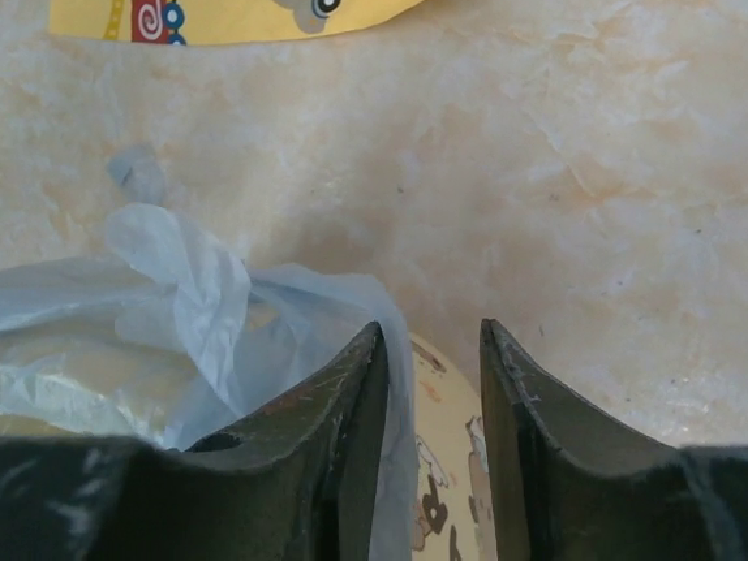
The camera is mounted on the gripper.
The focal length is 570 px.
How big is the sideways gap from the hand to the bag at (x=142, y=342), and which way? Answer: 7.6 centimetres to the left or so.
